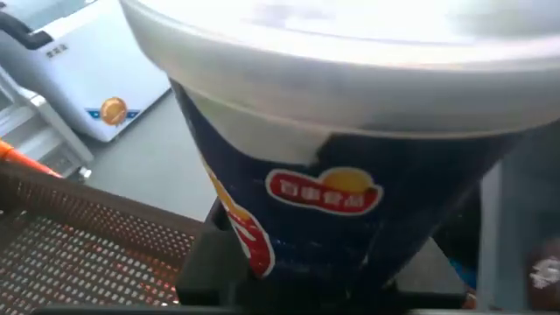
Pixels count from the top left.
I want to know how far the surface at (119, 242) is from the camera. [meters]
It's roughly 0.370 m from the lens.
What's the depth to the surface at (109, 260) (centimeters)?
The depth is 36.0 cm.
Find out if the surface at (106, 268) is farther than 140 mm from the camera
yes
